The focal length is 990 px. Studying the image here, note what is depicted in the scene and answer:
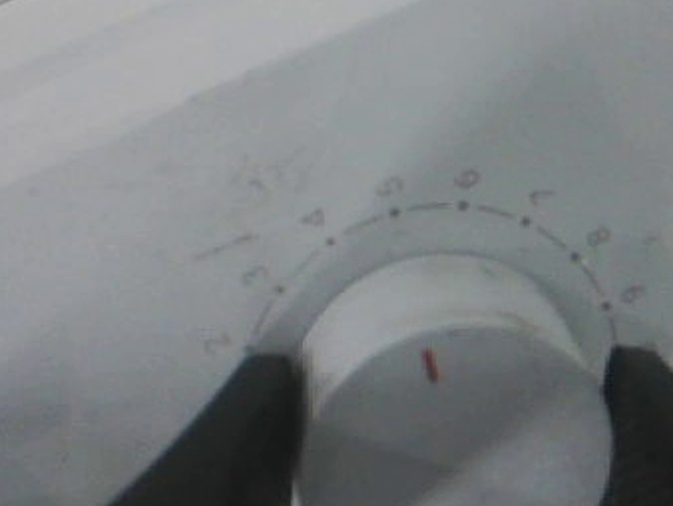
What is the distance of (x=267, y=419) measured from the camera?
0.103 metres

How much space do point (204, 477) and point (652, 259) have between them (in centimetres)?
6.5

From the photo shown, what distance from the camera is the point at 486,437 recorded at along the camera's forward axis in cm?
10.9

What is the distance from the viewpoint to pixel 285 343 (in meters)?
0.125

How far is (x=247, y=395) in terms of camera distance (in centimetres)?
10.7

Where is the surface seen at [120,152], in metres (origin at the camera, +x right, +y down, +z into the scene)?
(-0.024, -0.012, 0.115)

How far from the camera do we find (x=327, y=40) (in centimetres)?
11.3

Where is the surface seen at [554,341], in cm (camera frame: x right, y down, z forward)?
(2.4, 1.0, 10.9)

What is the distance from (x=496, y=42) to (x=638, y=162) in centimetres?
2.4

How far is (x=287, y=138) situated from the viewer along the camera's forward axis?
116 mm

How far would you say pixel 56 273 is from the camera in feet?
0.393

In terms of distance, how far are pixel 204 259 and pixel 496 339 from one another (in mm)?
37

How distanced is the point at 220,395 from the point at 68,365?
26 mm

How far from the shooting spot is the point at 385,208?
0.120 meters

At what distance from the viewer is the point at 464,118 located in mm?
117

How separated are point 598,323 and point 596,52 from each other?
0.116ft

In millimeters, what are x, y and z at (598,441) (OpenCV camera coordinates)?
(29, 21, 111)
